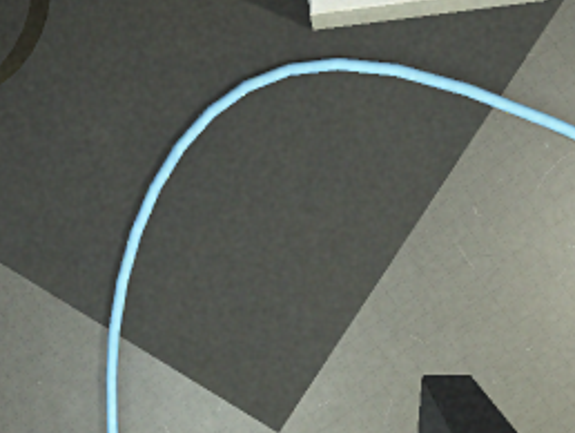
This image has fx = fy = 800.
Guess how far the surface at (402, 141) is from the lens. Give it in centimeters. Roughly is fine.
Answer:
38 centimeters or so.
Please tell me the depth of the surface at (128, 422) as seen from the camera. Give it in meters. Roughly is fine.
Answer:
Close to 0.40 meters.
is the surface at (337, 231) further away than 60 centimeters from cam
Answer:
nope
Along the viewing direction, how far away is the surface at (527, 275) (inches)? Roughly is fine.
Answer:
I'd say 15 inches.
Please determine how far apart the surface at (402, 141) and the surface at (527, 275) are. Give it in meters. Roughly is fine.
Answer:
Around 0.09 meters.
